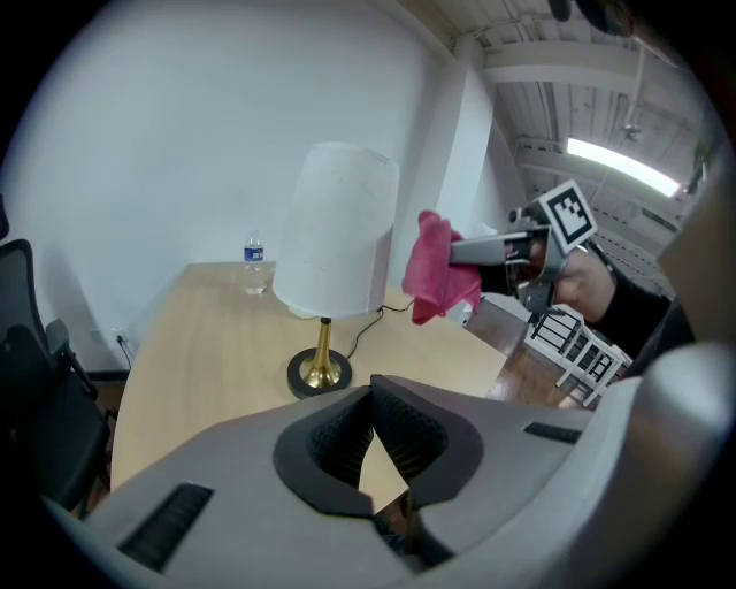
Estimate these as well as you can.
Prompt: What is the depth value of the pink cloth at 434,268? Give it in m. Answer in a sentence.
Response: Seen from the camera, the pink cloth at 434,268 lies at a depth of 0.169 m.

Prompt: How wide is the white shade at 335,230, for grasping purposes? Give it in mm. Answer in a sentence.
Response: From the image, the width of the white shade at 335,230 is estimated at 113 mm.

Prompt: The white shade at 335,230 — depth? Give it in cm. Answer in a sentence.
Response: The white shade at 335,230 has a depth from the camera of 15.8 cm.

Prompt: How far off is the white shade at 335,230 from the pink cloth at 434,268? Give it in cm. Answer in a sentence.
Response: In the real scene, the pink cloth at 434,268 and the white shade at 335,230 are separated by 10.5 cm, point to point.

